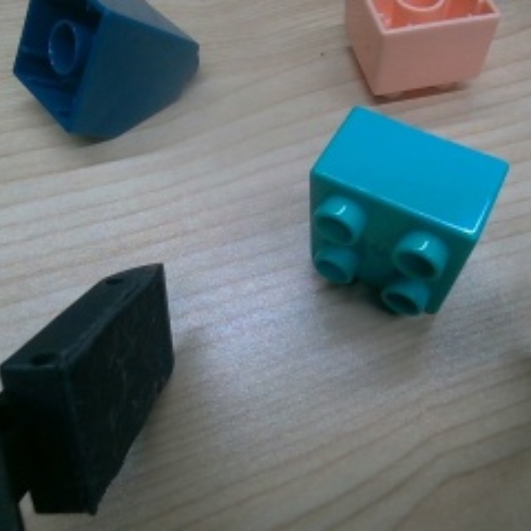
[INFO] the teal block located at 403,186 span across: 3.1cm
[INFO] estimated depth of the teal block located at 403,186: 8.6cm
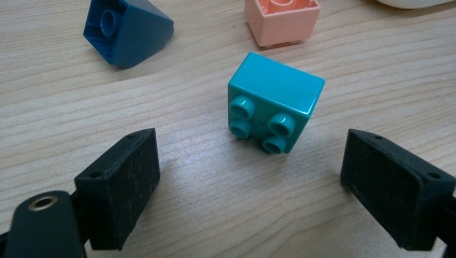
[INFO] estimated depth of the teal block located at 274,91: 8.5cm
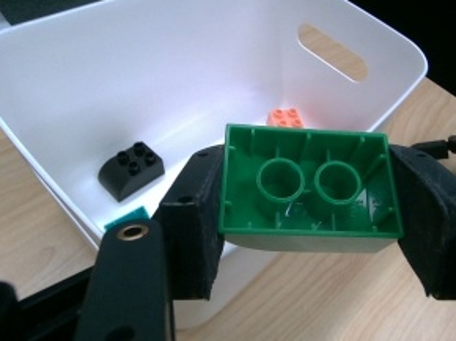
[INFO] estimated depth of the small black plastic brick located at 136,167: 28.5cm
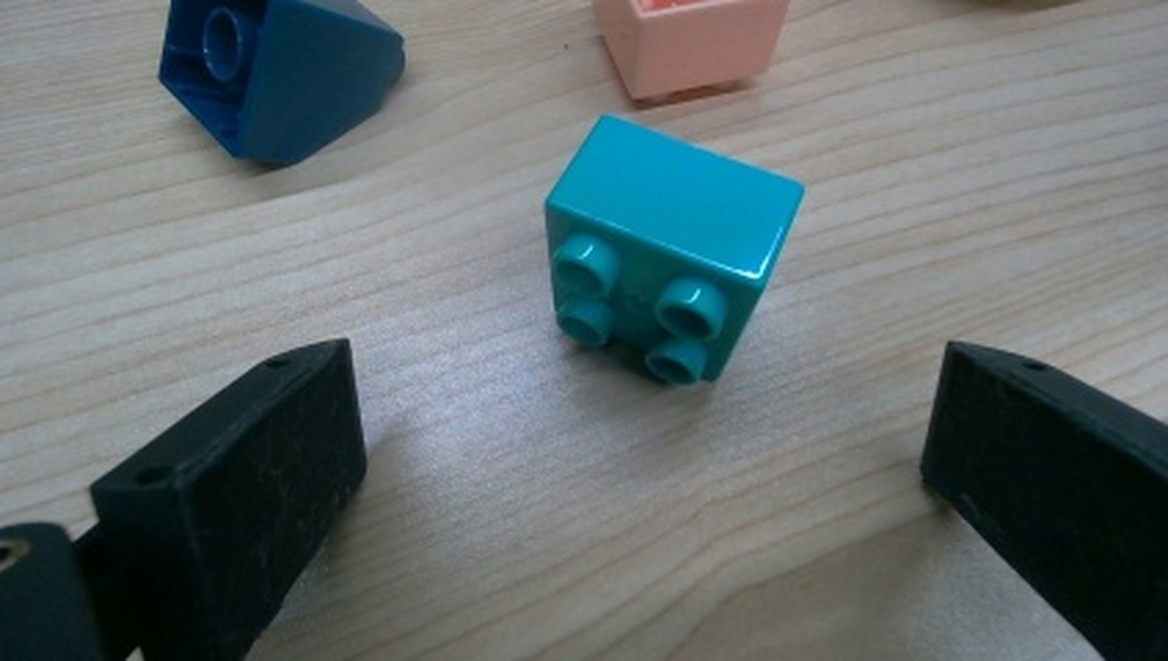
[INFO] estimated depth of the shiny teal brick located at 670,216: 8.1cm
